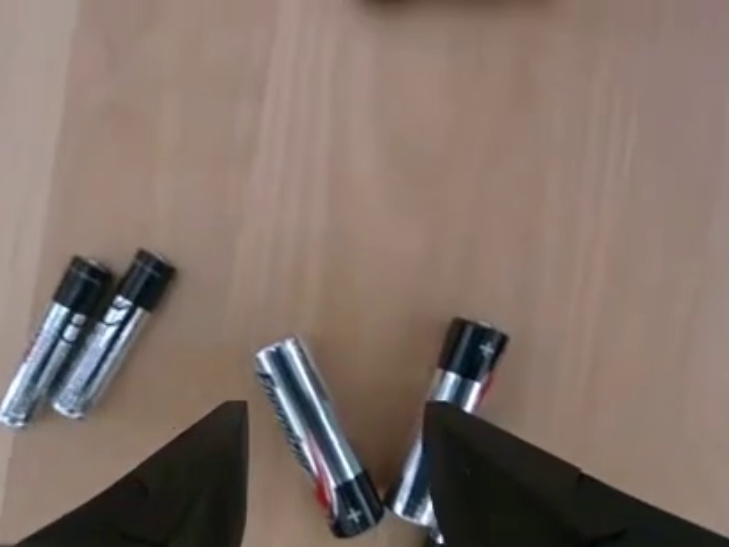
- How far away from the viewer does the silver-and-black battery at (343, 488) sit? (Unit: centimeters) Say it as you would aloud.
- thirteen centimetres
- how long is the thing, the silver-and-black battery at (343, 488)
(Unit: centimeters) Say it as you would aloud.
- five centimetres
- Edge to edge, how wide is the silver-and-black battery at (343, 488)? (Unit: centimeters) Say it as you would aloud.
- one centimetre
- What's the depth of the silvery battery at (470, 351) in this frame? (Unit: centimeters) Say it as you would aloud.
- thirteen centimetres
